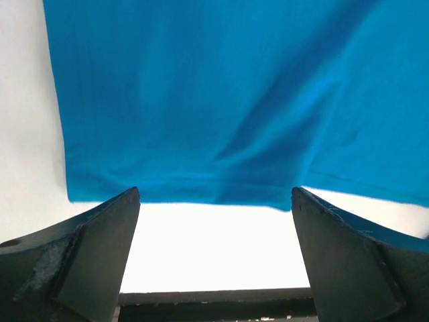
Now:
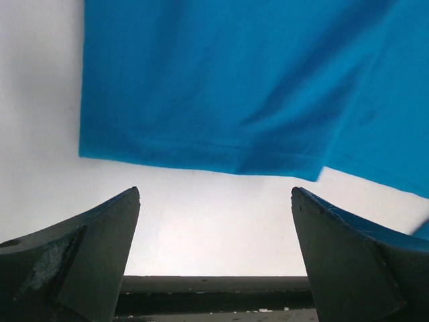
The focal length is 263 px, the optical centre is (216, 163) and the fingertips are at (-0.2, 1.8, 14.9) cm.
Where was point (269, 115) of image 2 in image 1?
[239, 149]
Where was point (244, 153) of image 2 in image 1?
[220, 185]
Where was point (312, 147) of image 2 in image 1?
[282, 178]
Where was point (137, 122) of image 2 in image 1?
[116, 167]
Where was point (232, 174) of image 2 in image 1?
[211, 204]
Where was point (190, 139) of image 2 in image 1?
[166, 178]
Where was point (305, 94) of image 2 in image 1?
[272, 127]
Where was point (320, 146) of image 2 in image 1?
[290, 177]
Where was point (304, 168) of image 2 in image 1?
[279, 196]
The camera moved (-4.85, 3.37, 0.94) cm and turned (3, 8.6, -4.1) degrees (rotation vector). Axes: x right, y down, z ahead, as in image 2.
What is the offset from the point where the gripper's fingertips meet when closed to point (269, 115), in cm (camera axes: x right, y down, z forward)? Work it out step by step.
Same point in image 1: (239, 149)
Lens distortion: small
Without the rotation = (239, 149) rotated by (-3, -8.6, 4.1) degrees = (200, 163)
Shift in x = 200 − 269 = -69 px
Pixels from centre = 200 − 216 = -16 px
Depth = (focal length × move right − pixels from centre × move ahead) / shift = (263 × (-4.85) − (-16) × 0.94) / (-69) = (-1275.55 − (-15.04)) / (-69) = -1260.51 / (-69) = 18.3 cm
Right of the camera = (x − centre x) × depth / focal length = (269 − 216) × 18.3 / 263 = 3.7 cm
Down from the camera = (y − centre y) × depth / focal length = (115 − 163) × 18.3 / 263 = -3.3 cm
Offset = (right, down, depth) − fingertips = (3.7, -3.3, 18.3) − (-0.2, 1.8, 14.9) = (3.9, -5.1, 3.4) cm
Between the fingers? no
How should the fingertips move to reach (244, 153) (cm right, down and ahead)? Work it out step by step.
Same point in image 1: (220, 185)
Lens distortion: small
Without the rotation = (220, 185) rotated by (-3, -8.6, 4.1) degrees = (178, 198)
Shift in x = 178 − 244 = -66 px
Pixels from centre = 178 − 216 = -38 px
Depth = (focal length × move right − pixels from centre × move ahead) / shift = (263 × (-4.85) − (-38) × 0.94) / (-66) = (-1275.55 − (-35.72)) / (-66) = -1239.83 / (-66) = 18.8 cm
Right of the camera = (x − centre x) × depth / focal length = (244 − 216) × 18.8 / 263 = 2.0 cm
Down from the camera = (y − centre y) × depth / focal length = (153 − 163) × 18.8 / 263 = -0.7 cm
Offset = (right, down, depth) − fingertips = (2.0, -0.7, 18.8) − (-0.2, 1.8, 14.9) = (2.2, -2.5, 3.9) cm
Between the fingers? no
